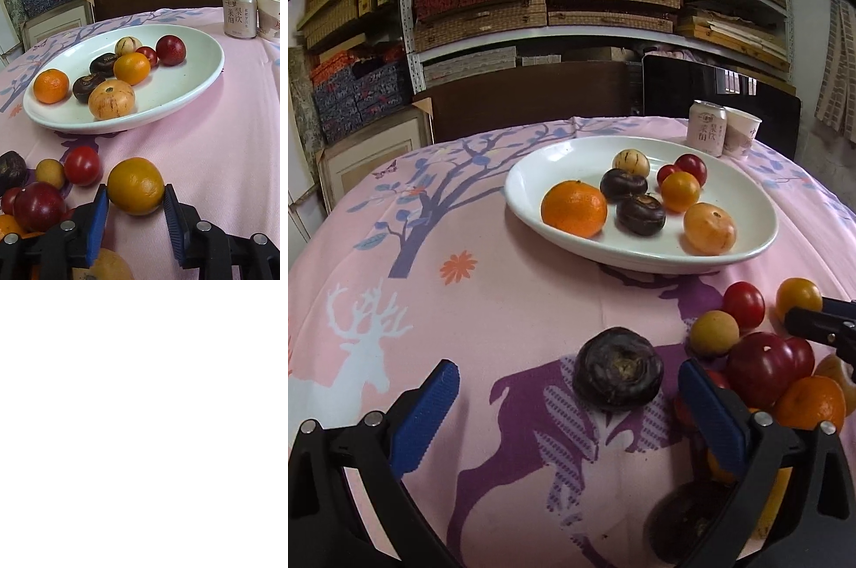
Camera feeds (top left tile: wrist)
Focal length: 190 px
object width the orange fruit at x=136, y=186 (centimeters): 3.4
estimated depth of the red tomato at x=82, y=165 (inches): 5.4
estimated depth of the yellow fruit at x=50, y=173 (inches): 5.6
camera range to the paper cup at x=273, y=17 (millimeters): 211
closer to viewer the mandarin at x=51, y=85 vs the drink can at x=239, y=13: mandarin
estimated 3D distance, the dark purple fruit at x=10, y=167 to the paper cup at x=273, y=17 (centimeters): 42.5
